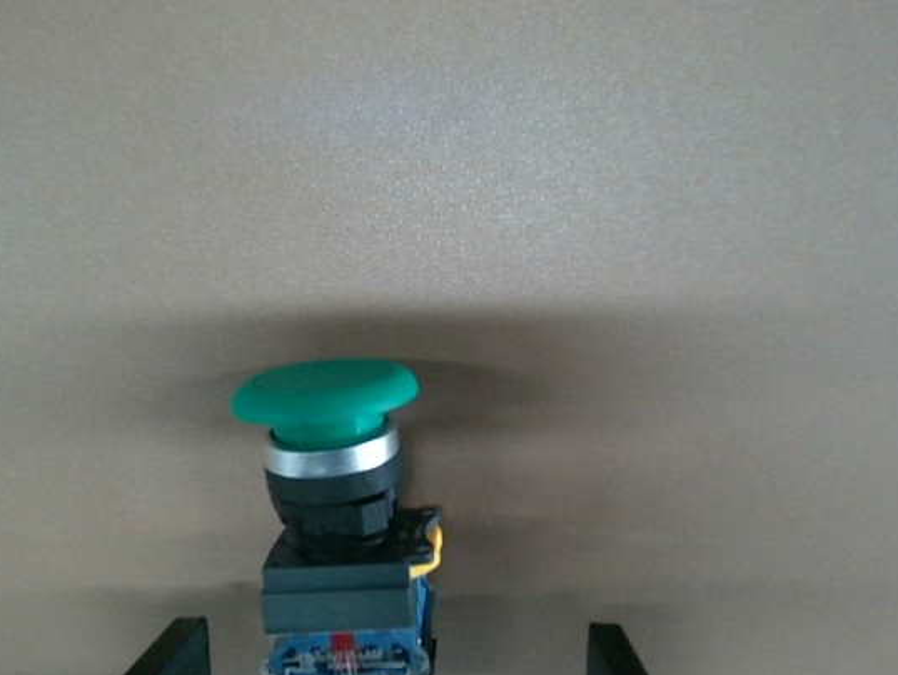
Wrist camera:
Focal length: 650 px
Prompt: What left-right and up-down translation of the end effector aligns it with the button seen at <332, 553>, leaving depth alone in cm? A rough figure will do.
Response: 1 to the left, then 3 up

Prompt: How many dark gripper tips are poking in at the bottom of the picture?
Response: Two

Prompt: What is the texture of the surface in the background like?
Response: Finely speckled and grainy

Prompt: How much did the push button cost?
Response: I can't tell what it cost from the photo.

